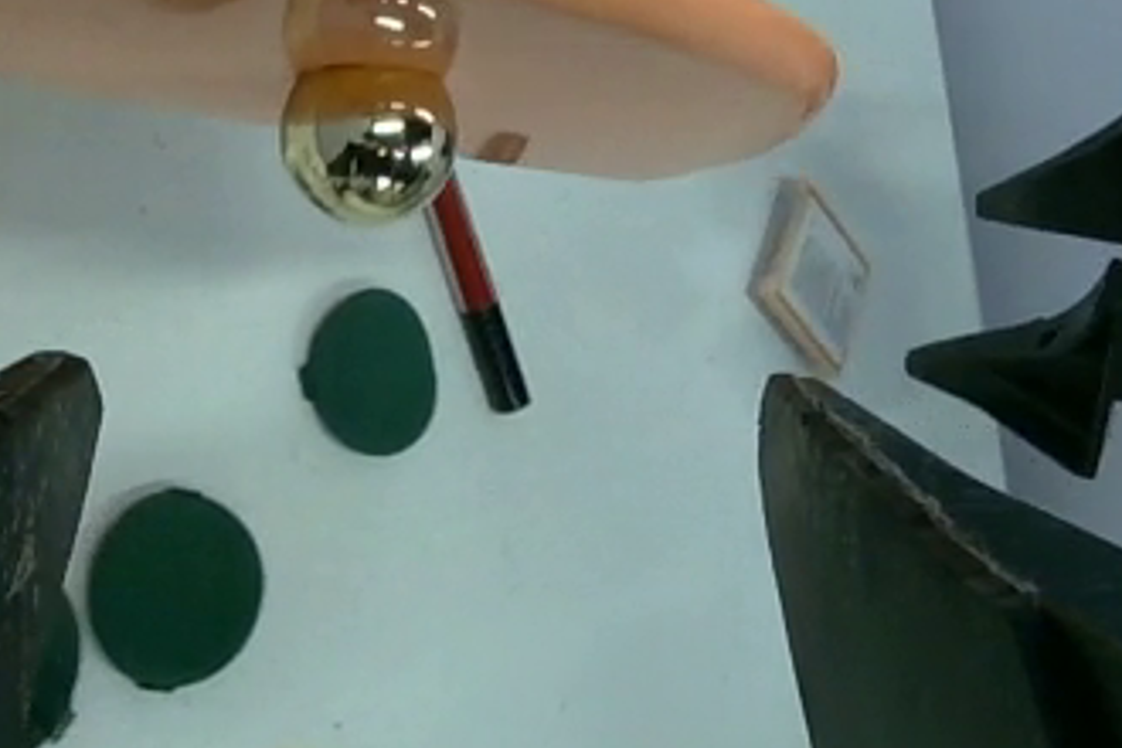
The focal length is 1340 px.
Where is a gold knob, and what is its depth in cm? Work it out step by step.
Position in the image: (372, 134)
Opposite edges: (280, 144), (453, 144)
Size in pixels = 453 - 280 = 173 px
Actual size: about 2.2 cm
Depth = focal length * actual size / size in pixels = 1340 * 2.2 / 173 = 17.0 cm
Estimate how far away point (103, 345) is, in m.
0.361
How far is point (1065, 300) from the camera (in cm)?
76.4
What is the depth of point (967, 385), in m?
0.501
